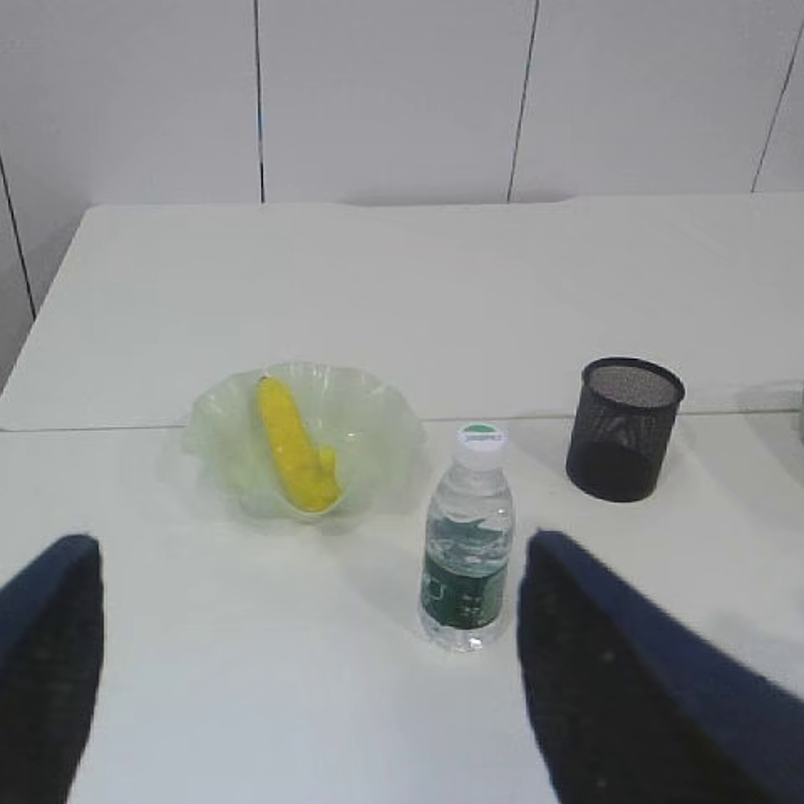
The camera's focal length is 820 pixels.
**Question:** how far away is the bottle from the camera in this shot
I need it in millimetres.
**Answer:** 547 mm

**Question:** Left of the end effector or right of it, where's the bottle?
**Answer:** Right

